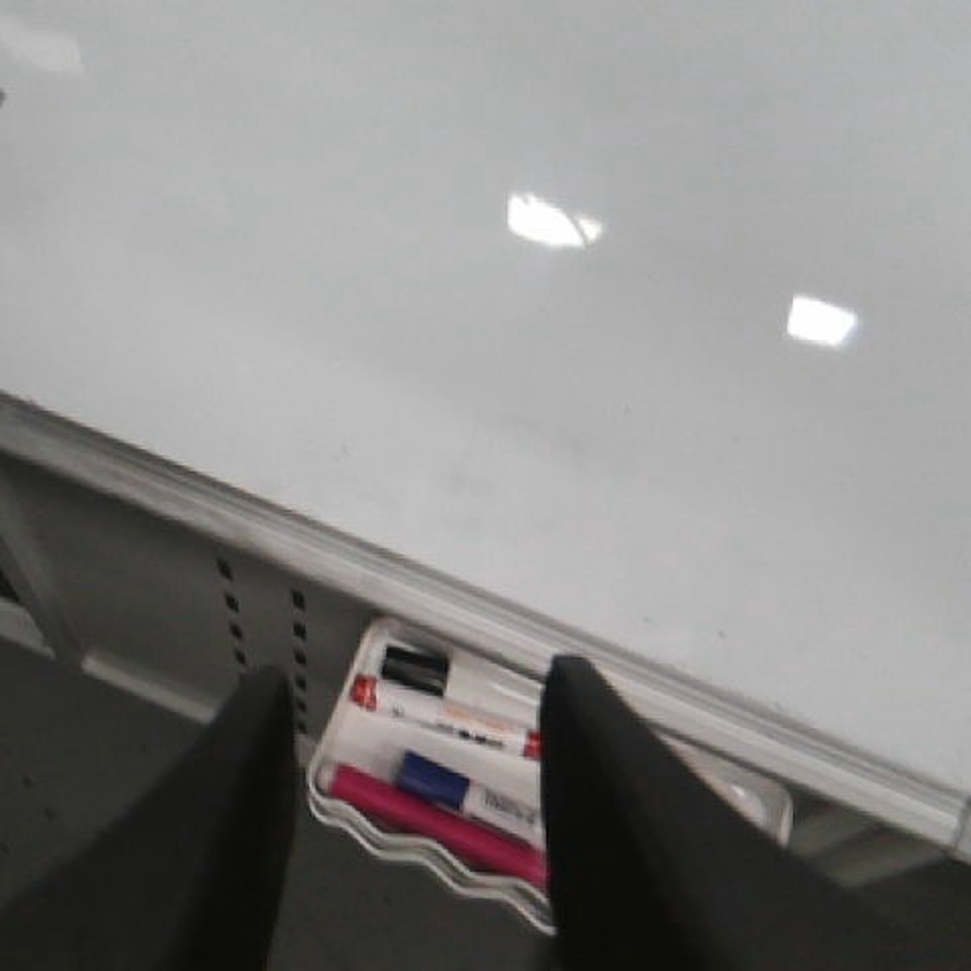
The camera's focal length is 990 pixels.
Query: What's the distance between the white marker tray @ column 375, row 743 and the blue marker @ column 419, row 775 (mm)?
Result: 25 millimetres
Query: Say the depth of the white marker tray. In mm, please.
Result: 452 millimetres
